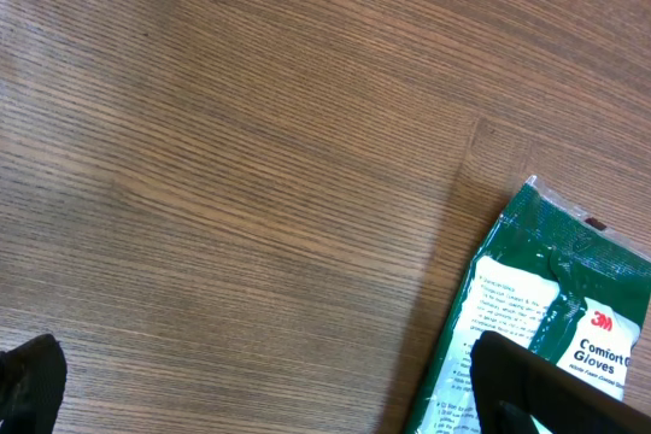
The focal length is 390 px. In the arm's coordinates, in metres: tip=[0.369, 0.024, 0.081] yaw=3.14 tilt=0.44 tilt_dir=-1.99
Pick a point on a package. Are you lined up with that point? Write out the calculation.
Package: pixel (558, 281)
Where the gripper would land: (229, 277)
Gap right in the picture: about 0.179 m
Gap up in the picture: about -0.007 m
Picture right, in the arm's axes = (cos(yaw), sin(yaw)) = (cos(3.14), sin(3.14)) = (-1.000, 0.002)
Picture up, in the arm's axes = (-sin(yaw), cos(yaw)) = (-0.002, -1.000)
Move = gap right * picture right + gap up * picture up = 0.179 * (-1.000, 0.002) + (-0.007) * (-0.002, -1.000) = (-0.179, 0.007) m
Target = tip + move = (0.369, 0.024) + (-0.179, 0.007) = (0.190, 0.031) m
Distance to move = sqrt((-0.179)^2 + 0.007^2) = 0.179 m
Lined up (within 0.02 m)? 0.179 >= 0.02, so no
